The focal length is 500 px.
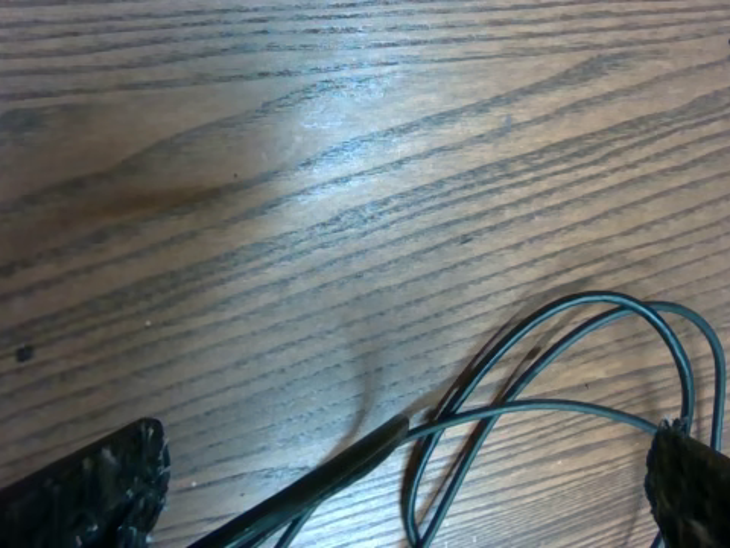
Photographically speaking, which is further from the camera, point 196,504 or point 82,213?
point 196,504

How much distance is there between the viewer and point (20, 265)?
14.8 centimetres

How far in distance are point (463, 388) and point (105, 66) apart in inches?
6.03

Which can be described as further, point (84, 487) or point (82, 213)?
point (82, 213)

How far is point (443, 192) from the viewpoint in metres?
0.167

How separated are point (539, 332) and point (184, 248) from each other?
0.130 meters

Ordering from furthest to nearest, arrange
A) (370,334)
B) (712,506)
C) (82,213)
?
1. (370,334)
2. (82,213)
3. (712,506)

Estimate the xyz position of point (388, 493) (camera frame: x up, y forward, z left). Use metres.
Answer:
(-0.085, 0.190, -0.009)

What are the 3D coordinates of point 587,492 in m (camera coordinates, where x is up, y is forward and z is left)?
(-0.099, 0.213, -0.100)

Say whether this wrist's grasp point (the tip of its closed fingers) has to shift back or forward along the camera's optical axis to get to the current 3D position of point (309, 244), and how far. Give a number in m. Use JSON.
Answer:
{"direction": "forward", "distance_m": 0.068}

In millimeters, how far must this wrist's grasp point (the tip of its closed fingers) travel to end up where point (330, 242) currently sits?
84

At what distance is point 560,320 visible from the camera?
18.9cm

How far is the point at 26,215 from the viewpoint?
14.5 cm

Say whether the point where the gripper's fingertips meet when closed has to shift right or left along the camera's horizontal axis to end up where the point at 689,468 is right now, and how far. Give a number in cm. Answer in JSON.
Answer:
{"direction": "right", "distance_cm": 4.5}

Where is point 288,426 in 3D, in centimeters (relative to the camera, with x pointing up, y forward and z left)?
(-5.3, 17.5, 2.6)

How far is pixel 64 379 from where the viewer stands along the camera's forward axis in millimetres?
157

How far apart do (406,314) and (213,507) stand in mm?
95

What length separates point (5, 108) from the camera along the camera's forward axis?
0.455 feet

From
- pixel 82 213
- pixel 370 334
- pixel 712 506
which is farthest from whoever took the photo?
pixel 370 334

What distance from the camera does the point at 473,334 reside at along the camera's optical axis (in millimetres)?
182

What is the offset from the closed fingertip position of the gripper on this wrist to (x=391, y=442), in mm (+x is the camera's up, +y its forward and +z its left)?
(-27, 84, -1)

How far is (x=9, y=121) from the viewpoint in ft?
0.458

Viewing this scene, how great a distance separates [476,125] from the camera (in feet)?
0.540

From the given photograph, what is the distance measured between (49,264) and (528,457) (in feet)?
0.604

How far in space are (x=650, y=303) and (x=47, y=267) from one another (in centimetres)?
21.4

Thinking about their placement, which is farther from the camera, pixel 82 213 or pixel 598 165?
pixel 598 165

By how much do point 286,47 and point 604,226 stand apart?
0.130 m
